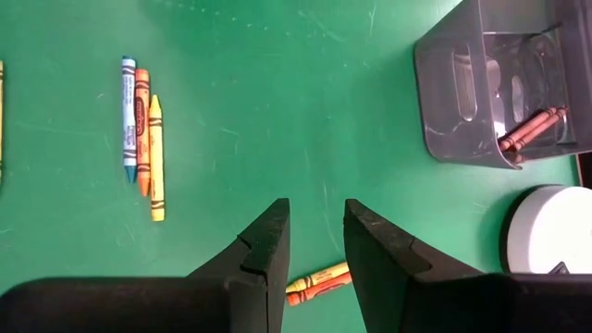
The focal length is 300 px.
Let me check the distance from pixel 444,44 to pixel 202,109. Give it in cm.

Best guess: 19.9 centimetres.

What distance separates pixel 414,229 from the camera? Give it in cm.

I'd estimate 27.8 centimetres.

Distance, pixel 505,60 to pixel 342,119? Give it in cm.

Roughly 19.5 centimetres in a straight line.

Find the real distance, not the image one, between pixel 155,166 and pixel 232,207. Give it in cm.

I'd say 6.5 centimetres.

